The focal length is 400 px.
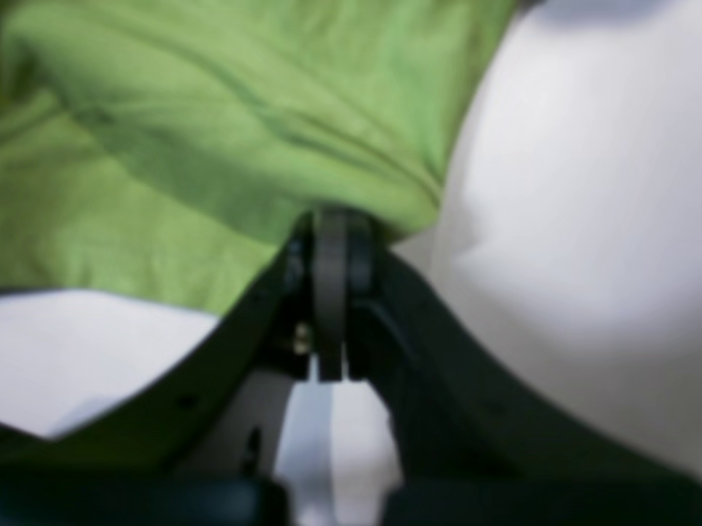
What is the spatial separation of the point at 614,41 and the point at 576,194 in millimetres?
54

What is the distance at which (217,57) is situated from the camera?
0.446 ft

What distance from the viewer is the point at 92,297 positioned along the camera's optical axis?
14.7 cm

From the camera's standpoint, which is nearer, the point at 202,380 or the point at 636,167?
the point at 202,380

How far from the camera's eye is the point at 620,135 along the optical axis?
14.3 cm

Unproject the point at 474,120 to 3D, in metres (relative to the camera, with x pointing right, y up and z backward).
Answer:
(0.044, 0.050, -0.143)

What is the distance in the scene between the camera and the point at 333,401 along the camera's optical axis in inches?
5.78

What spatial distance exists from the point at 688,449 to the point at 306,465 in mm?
141

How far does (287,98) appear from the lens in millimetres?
135

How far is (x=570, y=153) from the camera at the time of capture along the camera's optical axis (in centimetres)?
14.4

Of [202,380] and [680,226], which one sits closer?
[202,380]

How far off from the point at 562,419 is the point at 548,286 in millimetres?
99

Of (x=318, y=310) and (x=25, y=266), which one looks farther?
(x=25, y=266)

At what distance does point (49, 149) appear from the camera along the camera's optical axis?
14.6 centimetres

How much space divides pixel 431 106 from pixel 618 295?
95mm

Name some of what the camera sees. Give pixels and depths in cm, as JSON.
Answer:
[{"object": "bare table", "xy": [601, 218], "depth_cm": 14.5}]

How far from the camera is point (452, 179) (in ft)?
0.473

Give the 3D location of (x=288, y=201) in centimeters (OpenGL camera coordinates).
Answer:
(-2.2, 2.1, -13.7)
